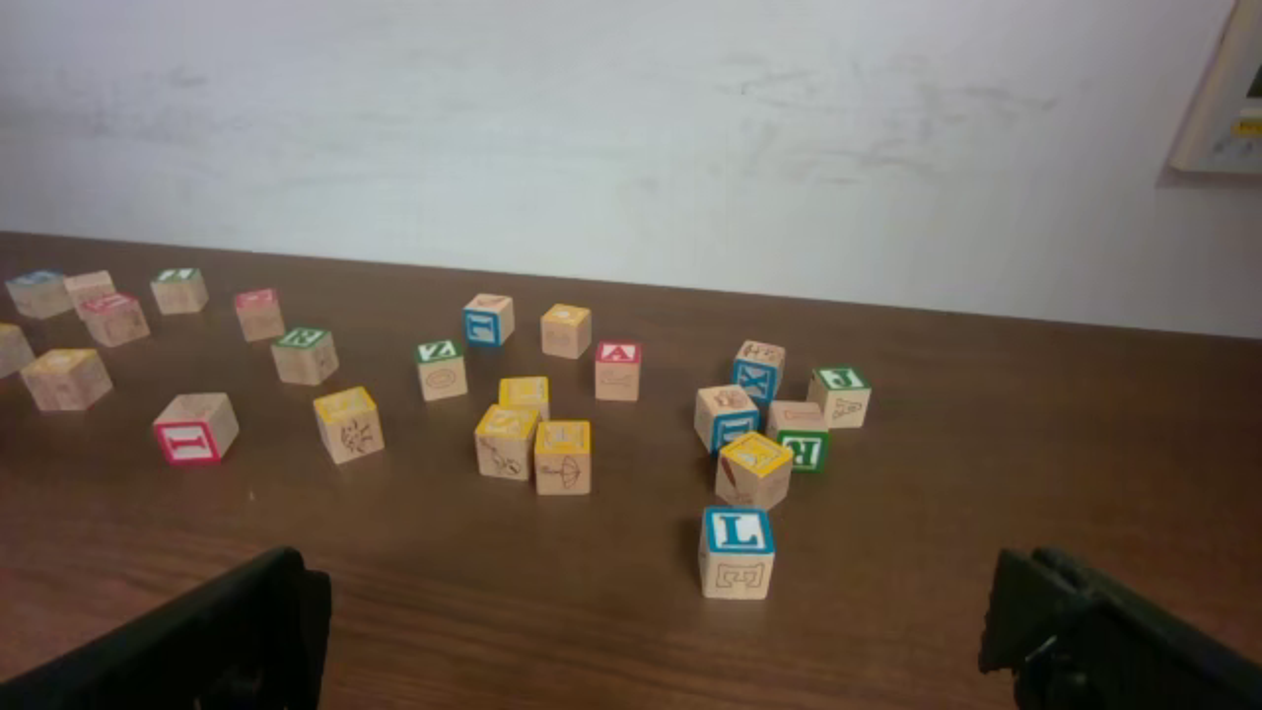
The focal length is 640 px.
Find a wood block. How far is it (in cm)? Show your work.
Pixel: (562, 442)
Endpoints: (562, 423), (562, 494)
Size in the image = 494 - 423 = 71 px
True size ≈ 4.0 cm
Distance = focal length · true size / size in the image = 640 · 4.0 / 71 = 36.1 cm
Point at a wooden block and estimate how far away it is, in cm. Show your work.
Pixel: (348, 417)
Endpoints: (340, 393), (358, 456)
Size in the image = √((358 - 340)² + (456 - 393)²) = 66 px
True size ≈ 4.0 cm
Distance = focal length · true size / size in the image = 640 · 4.0 / 66 = 38.8 cm
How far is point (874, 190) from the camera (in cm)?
55.7
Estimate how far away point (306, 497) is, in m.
0.359
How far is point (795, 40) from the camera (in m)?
0.508
